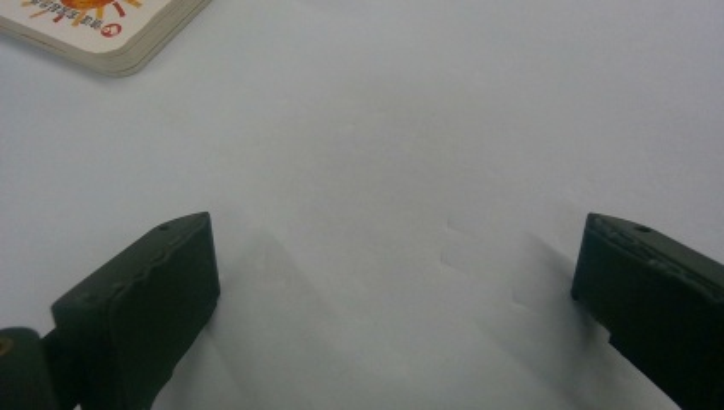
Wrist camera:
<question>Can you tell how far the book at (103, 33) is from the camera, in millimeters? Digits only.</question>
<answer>129</answer>
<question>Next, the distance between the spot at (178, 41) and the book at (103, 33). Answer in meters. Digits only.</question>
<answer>0.024</answer>
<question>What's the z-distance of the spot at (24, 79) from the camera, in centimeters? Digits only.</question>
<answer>13.5</answer>
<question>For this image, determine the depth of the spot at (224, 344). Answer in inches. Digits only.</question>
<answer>3.6</answer>
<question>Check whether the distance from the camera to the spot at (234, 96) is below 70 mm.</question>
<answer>no</answer>
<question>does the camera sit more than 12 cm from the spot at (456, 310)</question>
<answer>no</answer>
